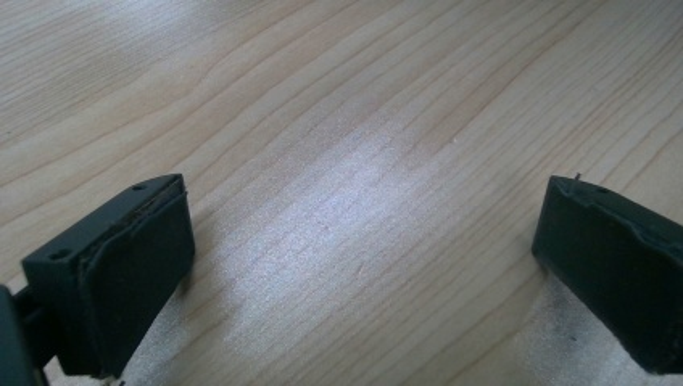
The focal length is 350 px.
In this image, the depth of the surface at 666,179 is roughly 10.8 cm.
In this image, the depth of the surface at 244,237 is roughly 9.8 cm.
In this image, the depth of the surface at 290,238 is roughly 9.8 cm.
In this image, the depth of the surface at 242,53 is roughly 12.4 cm.
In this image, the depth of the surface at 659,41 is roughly 13.0 cm.
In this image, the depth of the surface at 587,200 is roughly 7.0 cm.
